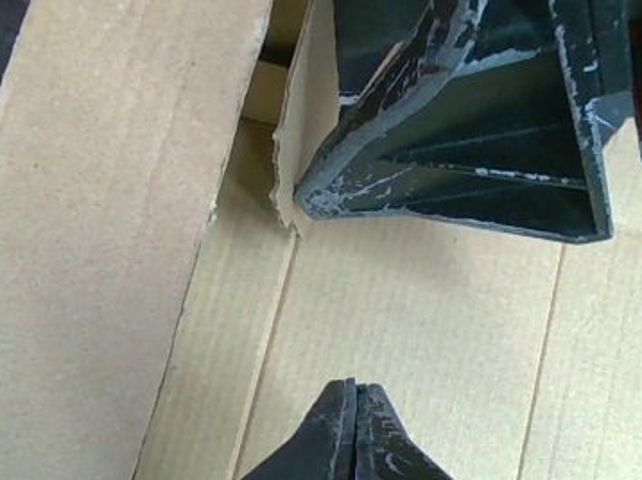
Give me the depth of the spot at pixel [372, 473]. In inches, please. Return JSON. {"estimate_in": 3.6}
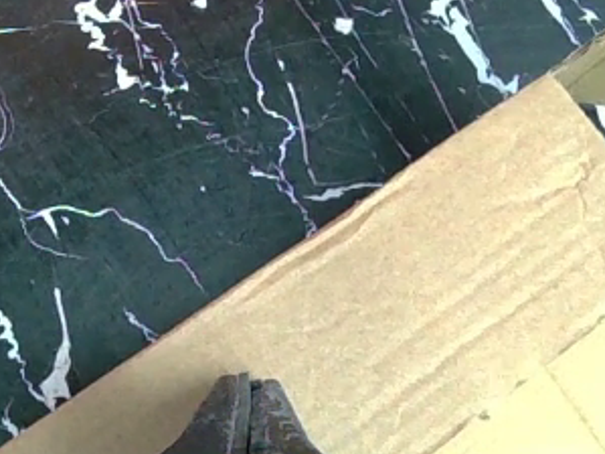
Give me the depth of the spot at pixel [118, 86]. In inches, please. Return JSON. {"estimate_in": 10.1}
